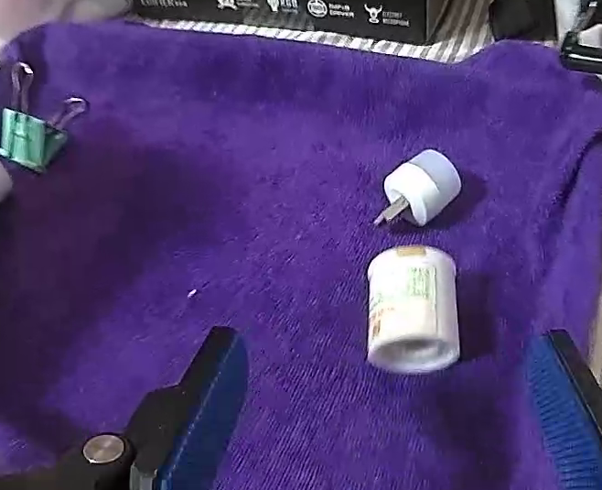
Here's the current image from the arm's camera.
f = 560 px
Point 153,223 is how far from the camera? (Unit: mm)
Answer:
240 millimeters
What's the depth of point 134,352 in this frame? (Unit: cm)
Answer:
20.3 centimeters
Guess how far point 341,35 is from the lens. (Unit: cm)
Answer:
31.5 centimeters
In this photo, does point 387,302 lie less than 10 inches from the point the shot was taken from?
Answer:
Yes
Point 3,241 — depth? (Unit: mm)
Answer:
249 millimeters
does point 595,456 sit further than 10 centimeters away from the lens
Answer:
No
